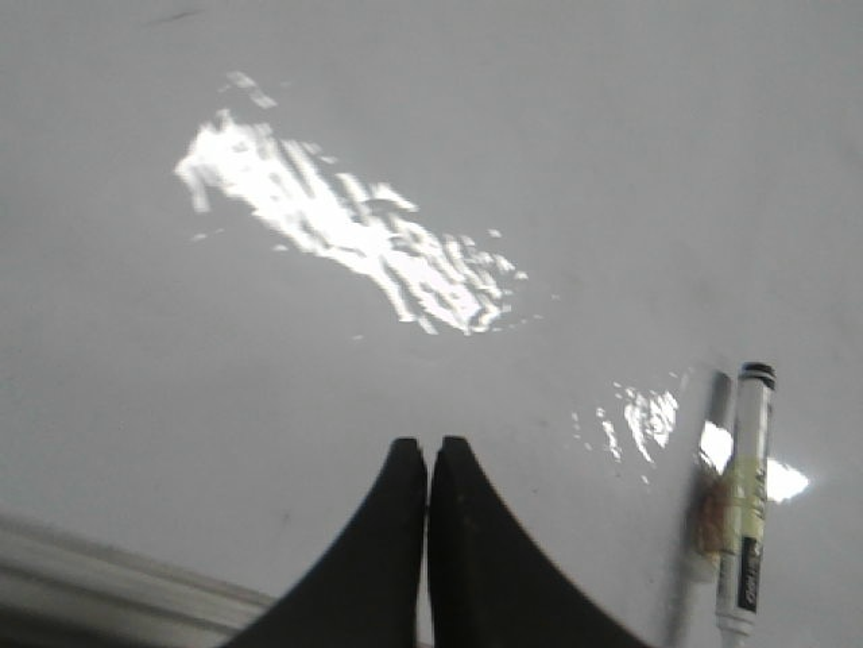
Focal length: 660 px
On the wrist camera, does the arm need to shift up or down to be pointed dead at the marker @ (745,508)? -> down
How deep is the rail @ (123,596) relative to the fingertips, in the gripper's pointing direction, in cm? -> roughly 3.5 centimetres
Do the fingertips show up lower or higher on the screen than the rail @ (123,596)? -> higher
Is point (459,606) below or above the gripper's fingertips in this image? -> below
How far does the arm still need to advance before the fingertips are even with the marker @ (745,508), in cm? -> roughly 13.3 centimetres
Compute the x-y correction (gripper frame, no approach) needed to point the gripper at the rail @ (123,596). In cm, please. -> 7.7 centimetres left, 5.7 centimetres down
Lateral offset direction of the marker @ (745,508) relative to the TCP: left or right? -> right
